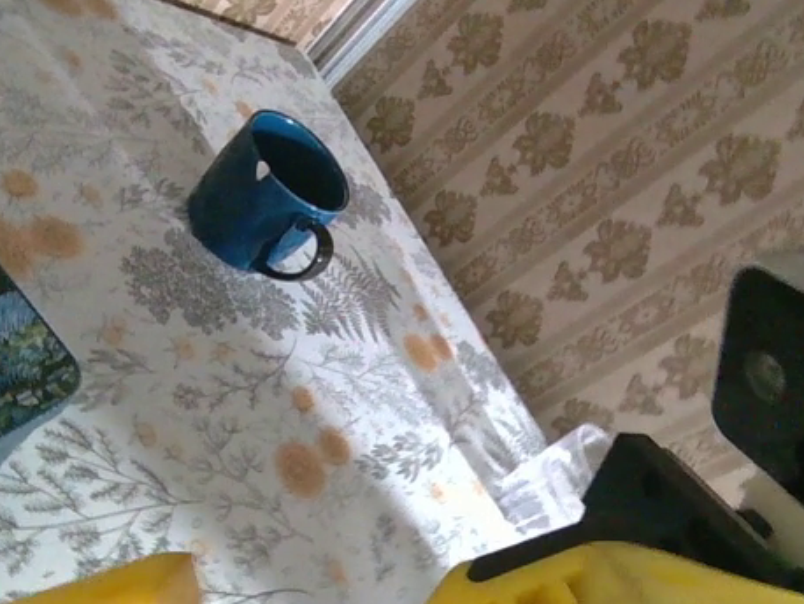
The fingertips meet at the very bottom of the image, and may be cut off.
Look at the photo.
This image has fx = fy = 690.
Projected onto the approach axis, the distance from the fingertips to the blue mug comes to 37 cm.
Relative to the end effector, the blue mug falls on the left.
